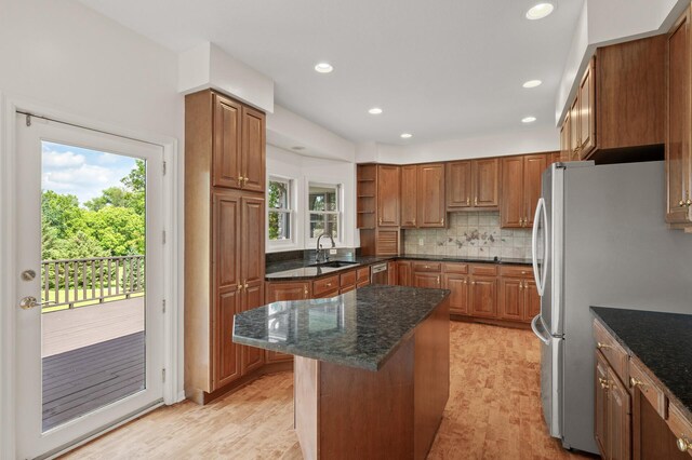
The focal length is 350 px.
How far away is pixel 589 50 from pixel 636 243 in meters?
1.15

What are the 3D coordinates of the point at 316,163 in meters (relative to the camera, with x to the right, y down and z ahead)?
(-0.44, -0.98, 5.23)

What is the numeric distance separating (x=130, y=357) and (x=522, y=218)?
4.76 meters

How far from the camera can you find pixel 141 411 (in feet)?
8.30

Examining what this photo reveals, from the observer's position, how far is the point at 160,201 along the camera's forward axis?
8.75 feet

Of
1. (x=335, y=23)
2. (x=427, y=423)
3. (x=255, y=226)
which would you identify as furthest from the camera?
(x=255, y=226)

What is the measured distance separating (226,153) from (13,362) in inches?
70.8

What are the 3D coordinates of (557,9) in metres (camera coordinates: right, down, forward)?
(1.29, -1.35, 2.16)

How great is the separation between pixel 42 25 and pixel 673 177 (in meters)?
3.44

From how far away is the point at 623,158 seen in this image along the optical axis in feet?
7.59

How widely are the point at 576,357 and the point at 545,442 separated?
61 centimetres

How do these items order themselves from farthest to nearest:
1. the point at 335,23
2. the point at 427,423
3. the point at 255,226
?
the point at 255,226 → the point at 335,23 → the point at 427,423

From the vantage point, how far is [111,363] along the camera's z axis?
241 centimetres

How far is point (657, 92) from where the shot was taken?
75.0 inches

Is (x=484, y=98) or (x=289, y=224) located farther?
(x=289, y=224)

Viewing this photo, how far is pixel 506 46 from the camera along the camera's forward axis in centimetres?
262

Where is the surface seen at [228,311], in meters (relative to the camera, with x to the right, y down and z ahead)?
(-0.94, 0.66, 2.84)

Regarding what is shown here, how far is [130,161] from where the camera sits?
2.49 m

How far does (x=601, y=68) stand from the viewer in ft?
6.72

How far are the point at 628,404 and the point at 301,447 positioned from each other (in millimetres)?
1666

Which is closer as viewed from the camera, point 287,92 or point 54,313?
point 54,313

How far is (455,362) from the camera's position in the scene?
11.8ft

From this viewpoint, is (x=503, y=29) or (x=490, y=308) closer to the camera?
(x=503, y=29)
